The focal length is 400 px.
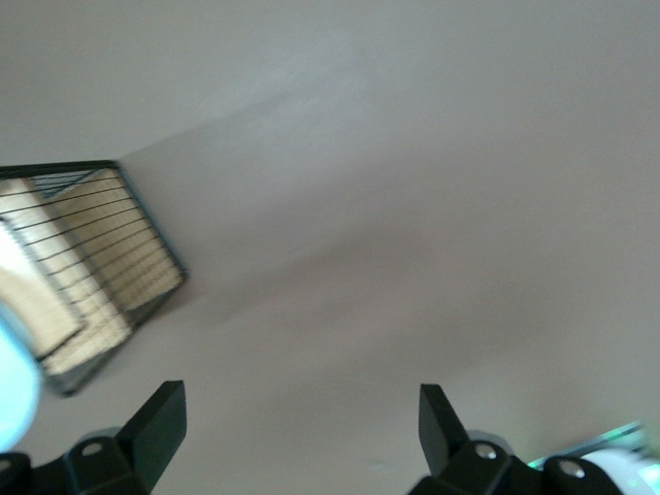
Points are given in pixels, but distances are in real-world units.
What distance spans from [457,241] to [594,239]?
0.580 feet

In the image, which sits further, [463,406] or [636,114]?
[463,406]

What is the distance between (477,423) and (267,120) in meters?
0.50

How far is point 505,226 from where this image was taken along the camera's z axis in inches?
19.31

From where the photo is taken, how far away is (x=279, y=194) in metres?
0.47

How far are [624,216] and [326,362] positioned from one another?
421 mm

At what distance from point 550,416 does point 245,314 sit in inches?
17.86

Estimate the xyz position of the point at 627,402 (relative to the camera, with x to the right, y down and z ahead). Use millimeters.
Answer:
(422, 220, 566)

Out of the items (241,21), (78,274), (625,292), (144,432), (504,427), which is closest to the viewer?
(144,432)

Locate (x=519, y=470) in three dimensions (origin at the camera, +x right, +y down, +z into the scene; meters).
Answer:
(0.049, 0.058, 0.103)

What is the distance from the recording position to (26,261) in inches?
12.23

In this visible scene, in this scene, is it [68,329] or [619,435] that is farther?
[619,435]

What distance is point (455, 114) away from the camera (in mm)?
454

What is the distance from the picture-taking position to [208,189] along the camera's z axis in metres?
0.47

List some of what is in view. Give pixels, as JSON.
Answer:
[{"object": "plate", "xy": [12, 387]}]

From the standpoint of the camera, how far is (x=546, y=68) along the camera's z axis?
445 mm

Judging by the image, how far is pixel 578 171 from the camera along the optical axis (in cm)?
47.6

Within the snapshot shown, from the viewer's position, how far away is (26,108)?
0.43 metres
